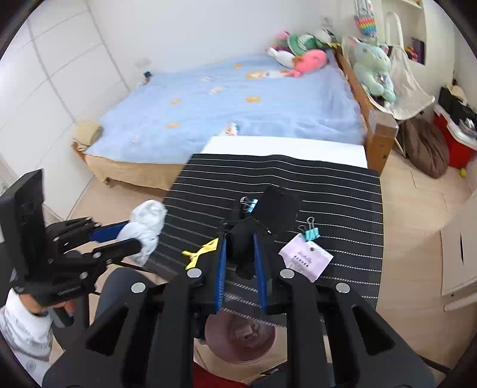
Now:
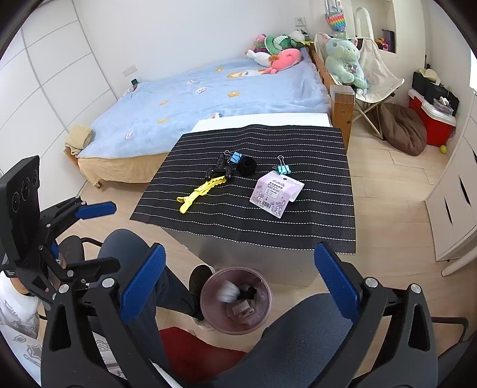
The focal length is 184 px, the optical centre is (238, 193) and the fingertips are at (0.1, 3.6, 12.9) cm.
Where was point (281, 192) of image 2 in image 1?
[306, 272]
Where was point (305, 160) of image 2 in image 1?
[336, 220]
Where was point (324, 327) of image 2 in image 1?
out of view
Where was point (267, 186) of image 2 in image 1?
[291, 261]
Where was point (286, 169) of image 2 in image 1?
[314, 234]
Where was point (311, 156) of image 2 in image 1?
[343, 214]
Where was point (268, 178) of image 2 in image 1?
[293, 247]
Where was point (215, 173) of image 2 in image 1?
[229, 227]
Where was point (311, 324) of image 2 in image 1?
out of view
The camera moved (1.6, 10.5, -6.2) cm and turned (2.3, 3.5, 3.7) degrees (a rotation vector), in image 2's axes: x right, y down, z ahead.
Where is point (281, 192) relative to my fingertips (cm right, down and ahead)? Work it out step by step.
Same point in image 1: (306, 272)
Lens distortion: too large to triangulate
Depth by eye ≈ 27.2 cm
Right of the camera ≈ 6.5 cm
Down from the camera ≈ -0.2 cm
From the fingertips = (right, down, depth) − fingertips = (6.5, -0.2, 27.2) − (0.1, 3.6, 12.9) = (6.4, -3.8, 14.3) cm
Between the fingers? no
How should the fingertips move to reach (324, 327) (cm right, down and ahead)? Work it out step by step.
Same point in image 1: out of view, so can't triangulate
Depth by eye ≈ 14.8 cm
Right of the camera ≈ 9.7 cm
Down from the camera ≈ 14.9 cm
From the fingertips = (right, down, depth) − fingertips = (9.7, 14.9, 14.8) − (0.1, 3.6, 12.9) = (9.6, 11.3, 1.9) cm
Between the fingers? no
